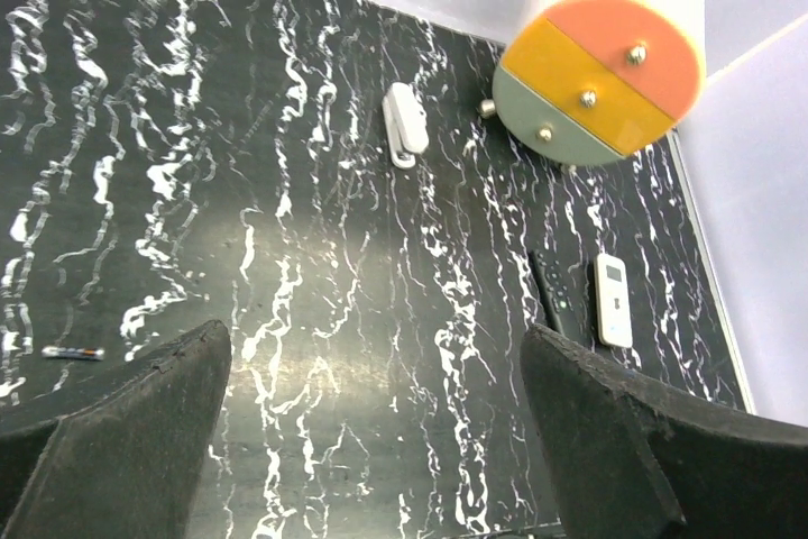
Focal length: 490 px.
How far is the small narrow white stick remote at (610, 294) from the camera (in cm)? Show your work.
Physical size ≈ 13.1 cm
Endpoints: (607, 255), (616, 346)
Size in pixels = √((616 - 607)² + (346 - 255)²) = 91 px
Depth = focal length · physical size / size in pixels = 490 · 13.1 / 91 = 70.5 cm
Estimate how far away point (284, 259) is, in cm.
51.4
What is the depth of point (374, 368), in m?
0.514
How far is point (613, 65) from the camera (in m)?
0.566
